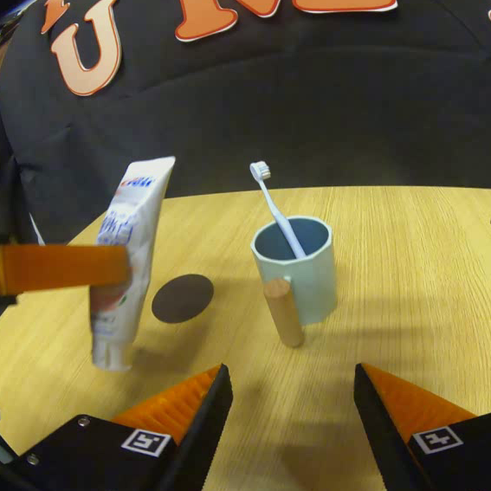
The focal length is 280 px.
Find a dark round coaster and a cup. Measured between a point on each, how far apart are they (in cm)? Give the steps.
Dark round coaster: pixel (183, 299), depth ≈ 35.9 cm
Cup: pixel (309, 273), depth ≈ 23.7 cm
Offset in the image plane ≈ 17.1 cm
Depth offset = 35.9 - 23.7 = 12.2 cm
Distance = sqrt(offset in the image plane^2 + depth offset^2) = sqrt(17.1^2 + 12.2^2) = 21.0 cm
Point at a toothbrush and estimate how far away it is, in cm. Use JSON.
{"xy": [260, 169], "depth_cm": 26.4}
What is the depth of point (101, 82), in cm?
40.6
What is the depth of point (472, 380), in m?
0.188
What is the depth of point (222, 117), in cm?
45.3
